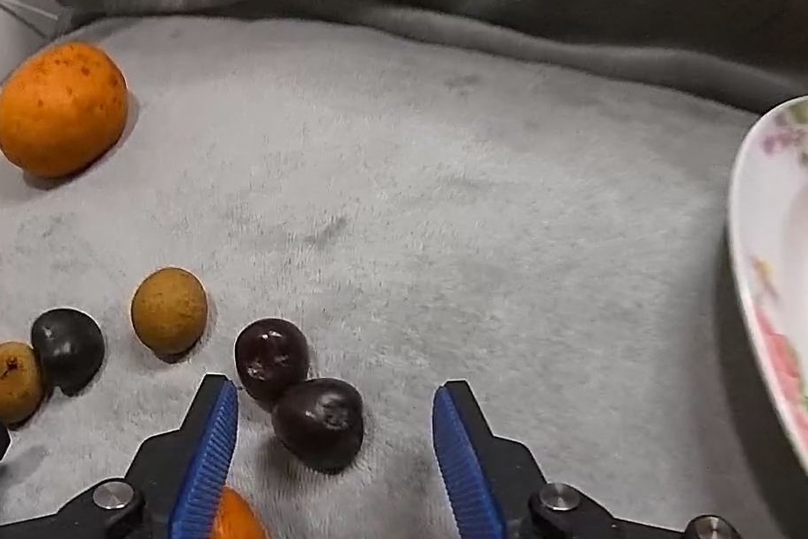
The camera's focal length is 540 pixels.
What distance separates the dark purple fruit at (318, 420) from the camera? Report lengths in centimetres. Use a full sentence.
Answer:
The dark purple fruit at (318, 420) sits 12.7 centimetres from the camera.
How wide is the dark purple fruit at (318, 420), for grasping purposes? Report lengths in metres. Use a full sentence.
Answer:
The real width of the dark purple fruit at (318, 420) is roughly 0.023 metres.
